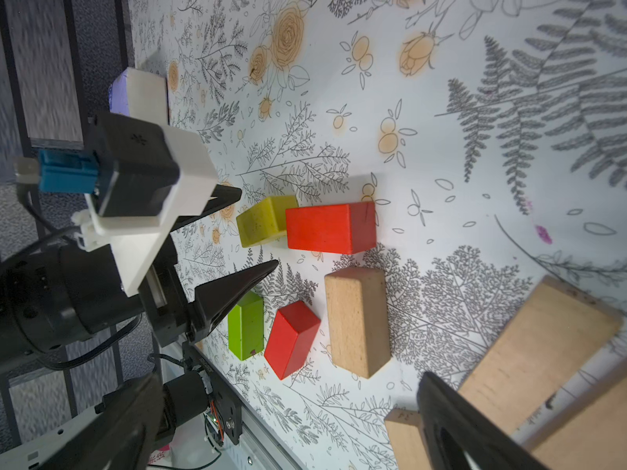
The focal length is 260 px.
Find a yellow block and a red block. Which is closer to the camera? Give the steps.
Yellow block: at (262, 226), depth ≈ 22.3 cm
Red block: at (330, 229), depth ≈ 16.6 cm
Comparison: 16.6 < 22.3
Answer: red block
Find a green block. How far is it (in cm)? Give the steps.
Pixel: (247, 314)
Opposite edges: (228, 326), (263, 326)
Size in pixels = 263 - 228 = 35 px
True size ≈ 3.9 cm
Distance = focal length × true size / size in pixels = 260 × 3.9 / 35 = 29.0 cm
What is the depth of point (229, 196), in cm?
23.3
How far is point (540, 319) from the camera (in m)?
0.108
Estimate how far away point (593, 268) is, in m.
0.105
